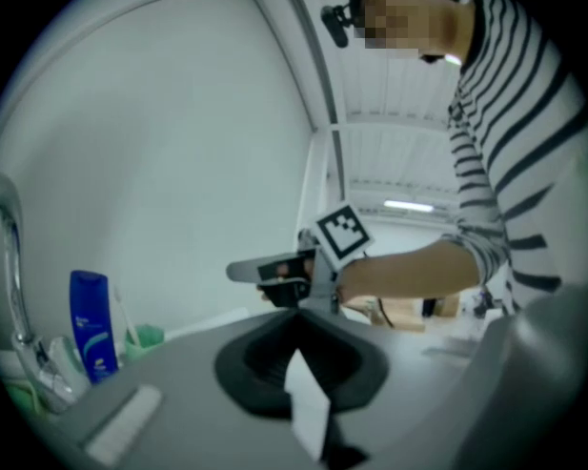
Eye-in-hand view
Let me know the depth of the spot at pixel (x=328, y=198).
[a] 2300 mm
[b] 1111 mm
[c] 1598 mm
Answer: [a] 2300 mm
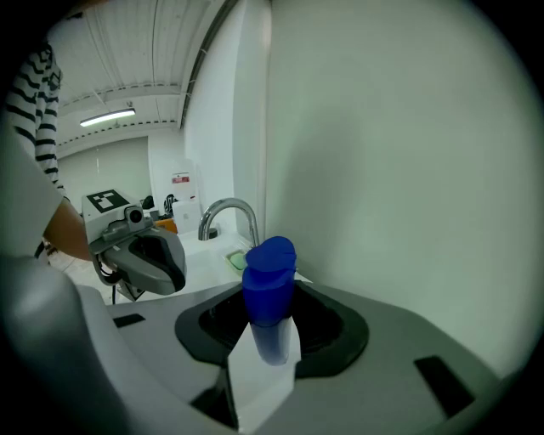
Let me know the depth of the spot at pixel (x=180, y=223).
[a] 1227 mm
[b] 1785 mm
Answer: [a] 1227 mm
